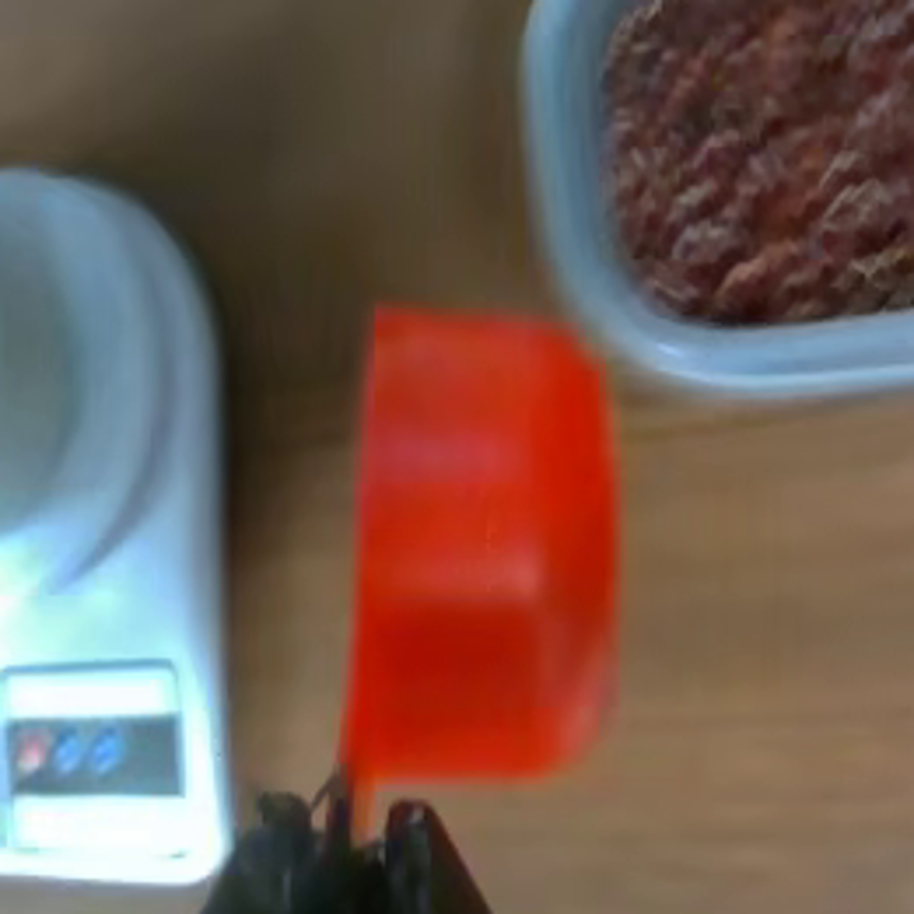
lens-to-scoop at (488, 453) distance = 10.0 cm
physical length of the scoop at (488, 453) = 4.3 cm
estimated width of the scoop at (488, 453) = 2.3 cm
